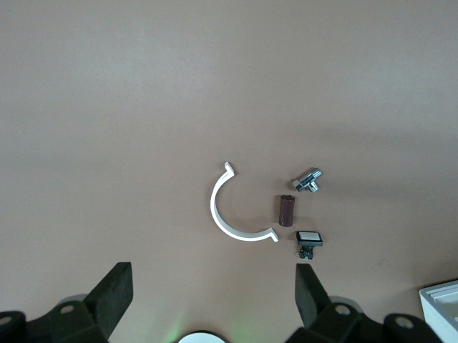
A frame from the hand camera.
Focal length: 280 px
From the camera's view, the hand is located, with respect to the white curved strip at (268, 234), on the left.
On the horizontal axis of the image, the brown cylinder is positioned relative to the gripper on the right.
